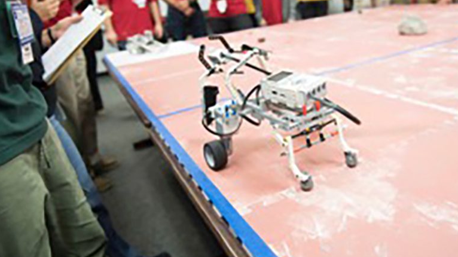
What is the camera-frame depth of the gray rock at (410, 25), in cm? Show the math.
Opposite edges: (397, 27), (427, 27)
True size across the view ~ 18.0 cm
Apparent size = 427 - 397 = 30 px
Focal length ~ 370 px
Depth = focal length * true size / apparent size = 370 * 18.0 / 30 = 222.0 cm
